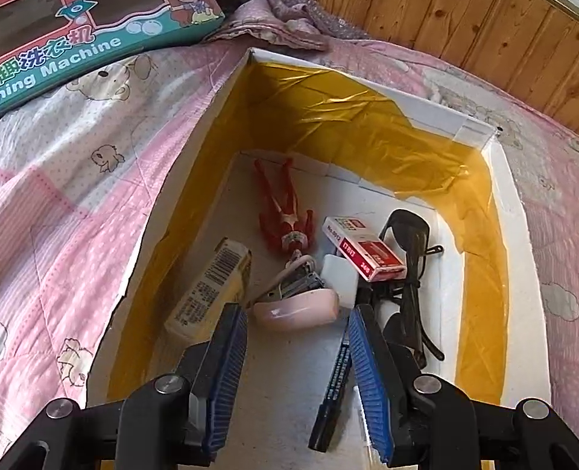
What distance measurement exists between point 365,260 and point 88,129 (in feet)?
0.922

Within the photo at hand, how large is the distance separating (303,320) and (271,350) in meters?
0.037

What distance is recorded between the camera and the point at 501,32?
470 millimetres

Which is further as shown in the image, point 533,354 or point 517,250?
point 517,250

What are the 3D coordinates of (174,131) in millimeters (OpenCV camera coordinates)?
(-123, -110, 371)

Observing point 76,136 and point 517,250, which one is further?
point 76,136

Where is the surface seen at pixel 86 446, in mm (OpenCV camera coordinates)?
(-45, 47, 63)

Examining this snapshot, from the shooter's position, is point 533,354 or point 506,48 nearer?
point 533,354

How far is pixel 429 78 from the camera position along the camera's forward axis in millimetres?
535

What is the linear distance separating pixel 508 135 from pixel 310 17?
37.4 cm

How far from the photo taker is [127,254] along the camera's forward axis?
29.0 cm

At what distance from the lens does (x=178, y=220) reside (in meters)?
0.228

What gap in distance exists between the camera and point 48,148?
302 millimetres

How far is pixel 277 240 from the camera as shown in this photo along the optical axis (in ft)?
1.021

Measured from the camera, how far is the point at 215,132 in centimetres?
25.6

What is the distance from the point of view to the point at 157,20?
366 millimetres

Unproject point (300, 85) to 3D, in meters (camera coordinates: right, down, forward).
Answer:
(0.009, -0.123, 0.287)

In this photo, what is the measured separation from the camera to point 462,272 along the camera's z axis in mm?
301

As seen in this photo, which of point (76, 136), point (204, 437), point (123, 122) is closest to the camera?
point (204, 437)

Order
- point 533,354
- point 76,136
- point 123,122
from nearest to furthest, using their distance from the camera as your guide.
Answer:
1. point 533,354
2. point 76,136
3. point 123,122

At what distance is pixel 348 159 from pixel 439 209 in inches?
4.27

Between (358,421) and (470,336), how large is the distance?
0.348 feet

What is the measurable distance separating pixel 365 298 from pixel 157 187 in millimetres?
212
